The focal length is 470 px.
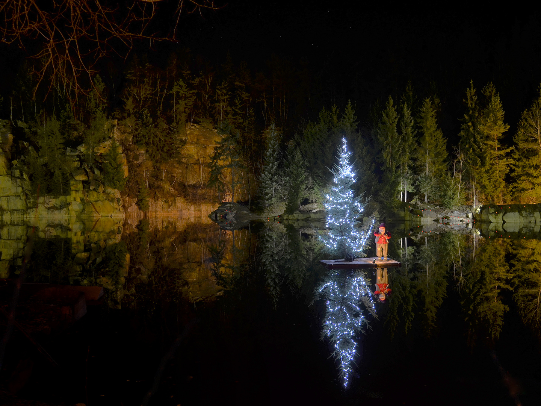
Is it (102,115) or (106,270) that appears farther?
(102,115)

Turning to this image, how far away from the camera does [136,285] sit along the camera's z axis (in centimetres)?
1376

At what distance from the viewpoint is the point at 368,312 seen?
33.0ft

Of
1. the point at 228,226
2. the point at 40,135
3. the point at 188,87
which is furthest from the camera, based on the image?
the point at 188,87

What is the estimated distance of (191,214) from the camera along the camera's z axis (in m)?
57.6

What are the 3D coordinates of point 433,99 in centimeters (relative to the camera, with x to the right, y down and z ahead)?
(1968, -1255, 5624)

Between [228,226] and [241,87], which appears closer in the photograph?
[228,226]

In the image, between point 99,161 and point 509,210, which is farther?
point 99,161

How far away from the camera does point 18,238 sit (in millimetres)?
29489

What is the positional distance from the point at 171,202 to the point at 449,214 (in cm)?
3287

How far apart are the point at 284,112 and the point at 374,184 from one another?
827 inches

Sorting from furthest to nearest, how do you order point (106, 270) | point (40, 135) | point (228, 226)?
point (40, 135) → point (228, 226) → point (106, 270)

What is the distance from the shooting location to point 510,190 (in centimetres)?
4689

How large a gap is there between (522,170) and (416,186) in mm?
10707

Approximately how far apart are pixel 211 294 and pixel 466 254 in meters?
12.0

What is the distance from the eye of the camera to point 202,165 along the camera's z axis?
200 feet

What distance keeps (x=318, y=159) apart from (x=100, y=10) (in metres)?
48.8

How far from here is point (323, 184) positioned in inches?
2005

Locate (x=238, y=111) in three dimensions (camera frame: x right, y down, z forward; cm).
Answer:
(-431, -1235, 6328)

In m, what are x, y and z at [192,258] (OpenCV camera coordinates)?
(-3.27, 2.31, 19.46)

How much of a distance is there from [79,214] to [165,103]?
2163cm

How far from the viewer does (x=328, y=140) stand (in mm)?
52767

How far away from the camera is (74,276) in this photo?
15085 millimetres
